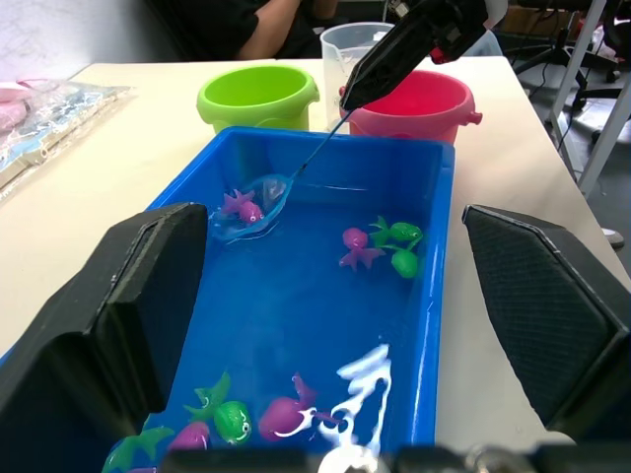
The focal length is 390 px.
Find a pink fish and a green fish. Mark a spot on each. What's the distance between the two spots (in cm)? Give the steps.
Pink fish: at (356, 240), depth: about 28.6 cm
Green fish: at (401, 232), depth: about 28.2 cm
Difference in the image plane: about 3.3 cm
Depth difference = 28.6 - 28.2 = 0.4 cm
Total distance = sqrt(difference in the image plane^2 + depth difference^2) = sqrt(3.3^2 + 0.4^2) = 3.3 cm
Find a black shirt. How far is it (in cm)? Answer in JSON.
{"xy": [222, 25], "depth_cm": 83.1}
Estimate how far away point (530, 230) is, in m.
0.07
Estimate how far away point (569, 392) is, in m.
0.06
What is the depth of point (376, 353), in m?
0.23
